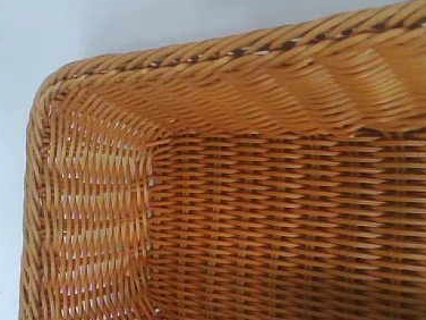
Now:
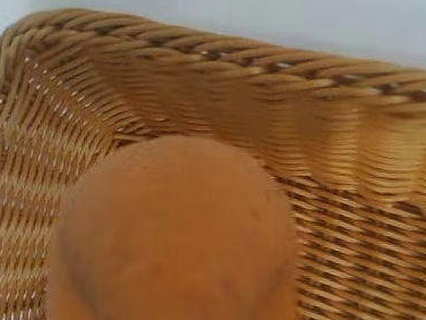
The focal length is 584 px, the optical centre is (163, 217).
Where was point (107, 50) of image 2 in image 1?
[97, 85]
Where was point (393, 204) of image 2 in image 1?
[355, 133]
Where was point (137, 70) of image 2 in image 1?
[126, 93]
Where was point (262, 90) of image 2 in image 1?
[196, 80]
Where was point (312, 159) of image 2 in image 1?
[276, 117]
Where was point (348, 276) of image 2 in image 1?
[336, 204]
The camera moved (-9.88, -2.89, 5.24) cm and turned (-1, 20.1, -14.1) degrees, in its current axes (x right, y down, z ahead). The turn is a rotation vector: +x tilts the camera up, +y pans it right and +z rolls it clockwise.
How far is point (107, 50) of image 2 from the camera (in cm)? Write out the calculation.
Same point in image 1: (97, 85)
Lens distortion: small
Without the rotation = (97, 85) rotated by (1, -20.1, 14.1) degrees = (-86, 20)
Disparity in x = -86 - 107 = -193 px
Pixels from centre = -86 - 163 = -249 px
Depth = (focal length × move right - pixels from centre × move ahead) / disparity = (584 × (-9.88) - (-249) × 5.24) / (-193) = (-5769.92 - (-1304.76)) / (-193) = -4465.16 / (-193) = 23.1 cm
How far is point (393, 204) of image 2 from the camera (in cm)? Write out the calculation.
Same point in image 1: (355, 133)
Lens distortion: small
Without the rotation = (355, 133) rotated by (1, -20.1, 14.1) degrees = (161, 150)
Disparity in x = 161 - 393 = -232 px
Pixels from centre = 161 - 163 = -2 px
Depth = (focal length × move right - pixels from centre × move ahead) / disparity = (584 × (-9.88) - (-2) × 5.24) / (-232) = (-5769.92 - (-10.48)) / (-232) = -5759.44 / (-232) = 24.8 cm
